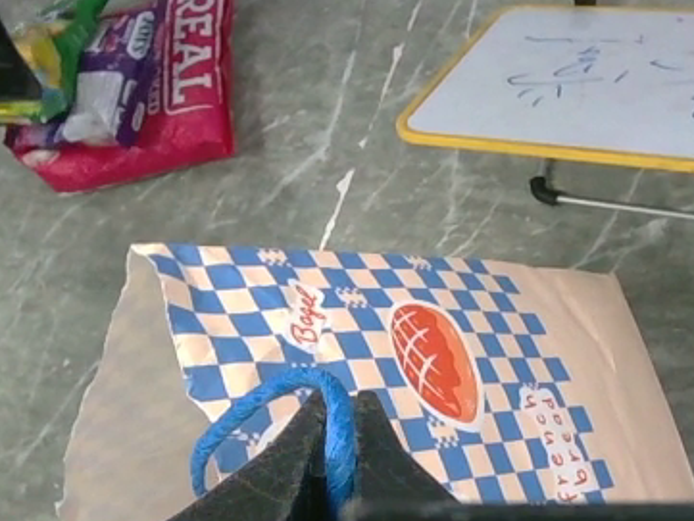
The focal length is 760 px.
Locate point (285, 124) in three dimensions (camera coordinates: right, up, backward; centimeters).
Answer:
(-5.1, 11.3, -64.2)

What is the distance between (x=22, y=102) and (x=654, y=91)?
0.463 meters

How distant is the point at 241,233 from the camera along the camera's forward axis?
61.9 centimetres

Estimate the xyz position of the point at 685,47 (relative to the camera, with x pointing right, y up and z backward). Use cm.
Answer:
(20.8, 13.1, -46.3)

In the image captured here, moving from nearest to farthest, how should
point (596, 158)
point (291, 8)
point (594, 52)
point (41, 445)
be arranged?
point (596, 158) < point (594, 52) < point (41, 445) < point (291, 8)

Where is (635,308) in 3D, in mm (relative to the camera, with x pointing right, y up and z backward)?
(187, -31, -480)

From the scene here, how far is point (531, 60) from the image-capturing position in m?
0.481

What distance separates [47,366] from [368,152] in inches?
12.84

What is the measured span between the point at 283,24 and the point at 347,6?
0.060m

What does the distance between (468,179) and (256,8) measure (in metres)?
0.280

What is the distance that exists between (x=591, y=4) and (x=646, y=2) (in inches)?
1.80

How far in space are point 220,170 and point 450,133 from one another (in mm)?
287

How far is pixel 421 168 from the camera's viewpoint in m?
0.577

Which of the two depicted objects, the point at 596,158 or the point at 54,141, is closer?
the point at 596,158

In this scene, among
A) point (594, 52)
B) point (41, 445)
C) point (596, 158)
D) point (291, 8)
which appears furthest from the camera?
point (291, 8)

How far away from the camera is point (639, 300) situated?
1.578ft

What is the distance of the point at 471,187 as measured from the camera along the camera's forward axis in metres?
0.555

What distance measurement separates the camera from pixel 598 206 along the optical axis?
509 mm

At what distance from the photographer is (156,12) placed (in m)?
0.661

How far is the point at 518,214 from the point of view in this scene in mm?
534

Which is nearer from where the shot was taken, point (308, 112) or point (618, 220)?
point (618, 220)

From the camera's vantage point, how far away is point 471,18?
23.99 inches

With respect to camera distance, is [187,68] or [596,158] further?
[187,68]
